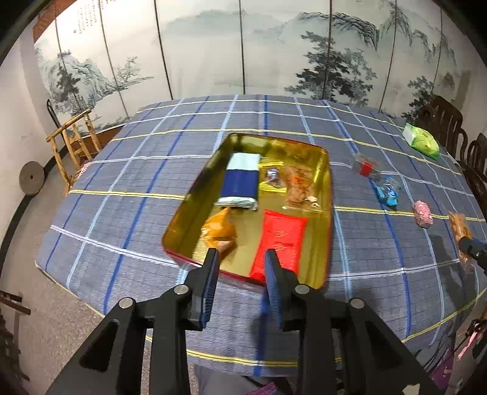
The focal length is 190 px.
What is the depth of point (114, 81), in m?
0.94
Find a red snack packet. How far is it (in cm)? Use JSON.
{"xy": [283, 231], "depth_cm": 23.2}
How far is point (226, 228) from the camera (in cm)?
21.3
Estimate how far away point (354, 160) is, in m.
0.31
